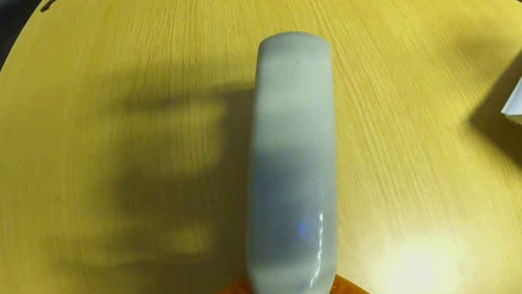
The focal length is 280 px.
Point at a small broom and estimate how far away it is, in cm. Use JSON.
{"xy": [292, 178], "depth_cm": 10.8}
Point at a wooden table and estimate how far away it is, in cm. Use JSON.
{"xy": [146, 115], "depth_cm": 19.1}
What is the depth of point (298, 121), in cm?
11.6
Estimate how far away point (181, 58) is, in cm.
21.0
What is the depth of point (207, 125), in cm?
18.8
